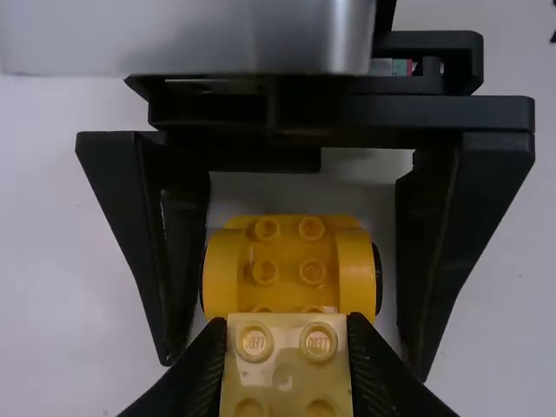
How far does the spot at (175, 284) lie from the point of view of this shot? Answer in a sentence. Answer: The camera is separated from the spot at (175, 284) by 5 inches.
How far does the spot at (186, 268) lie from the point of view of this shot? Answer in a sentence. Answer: The camera is separated from the spot at (186, 268) by 5 inches.
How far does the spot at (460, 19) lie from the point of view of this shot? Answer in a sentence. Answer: The camera is separated from the spot at (460, 19) by 8 inches.
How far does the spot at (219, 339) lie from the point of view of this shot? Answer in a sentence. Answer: The camera is separated from the spot at (219, 339) by 3 inches.
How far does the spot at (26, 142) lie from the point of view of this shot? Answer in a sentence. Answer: The camera is separated from the spot at (26, 142) by 7 inches.
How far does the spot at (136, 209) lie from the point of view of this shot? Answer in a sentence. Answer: The camera is separated from the spot at (136, 209) by 4 inches.
